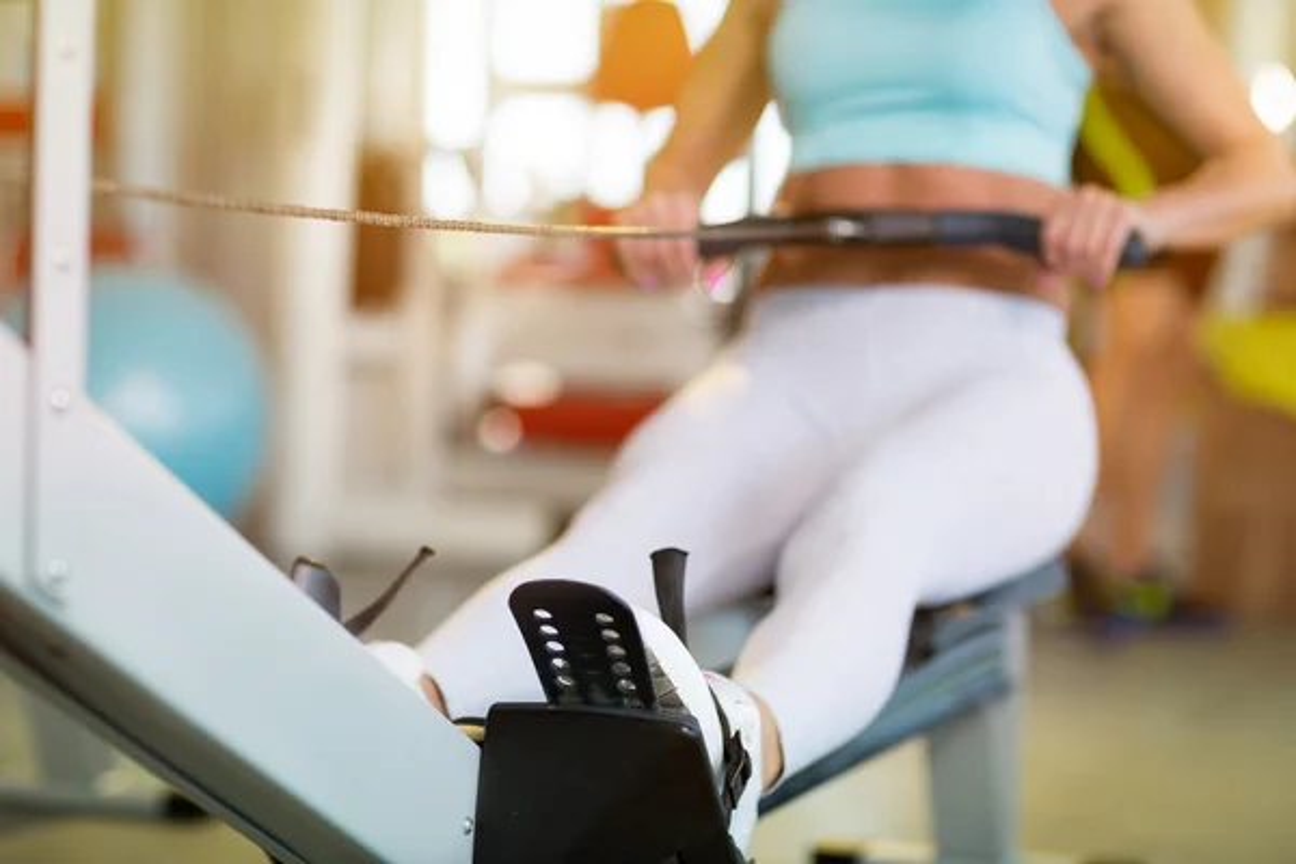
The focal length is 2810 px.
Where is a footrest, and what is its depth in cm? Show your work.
Pixel: (584, 644)
Edge pixels: (521, 586), (653, 709)
Size in pixels = √((653 - 521)² + (709 - 586)²) = 180 px
Actual size ≈ 11.8 cm
Depth = focal length × actual size / size in pixels = 2810 × 11.8 / 180 = 184.2 cm
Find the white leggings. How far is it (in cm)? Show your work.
Pixel: (828, 493)
Edge pixels: (439, 681), (1074, 370)
Size in pixels = √((1074 - 439)² + (681 - 370)²) = 707 px
Actual size ≈ 56.1 cm
Depth = focal length × actual size / size in pixels = 2810 × 56.1 / 707 = 223.0 cm
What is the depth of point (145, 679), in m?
1.740
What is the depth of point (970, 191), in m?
2.328
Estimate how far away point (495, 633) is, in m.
2.070
